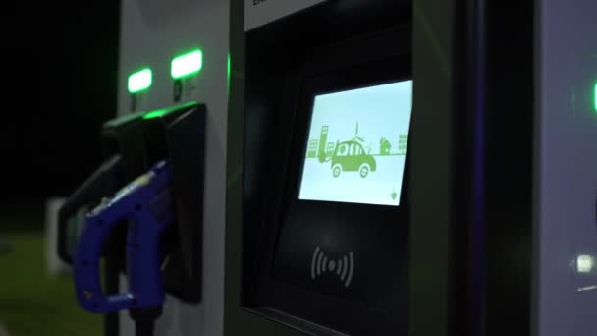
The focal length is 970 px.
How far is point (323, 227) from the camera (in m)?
1.080
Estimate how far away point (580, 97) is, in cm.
89.1
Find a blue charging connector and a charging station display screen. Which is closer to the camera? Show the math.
Blue charging connector: at (139, 244), depth ≈ 128.8 cm
Charging station display screen: at (358, 145), depth ≈ 103.6 cm
Depths: 103.6 < 128.8
Answer: charging station display screen
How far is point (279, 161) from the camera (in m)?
1.166
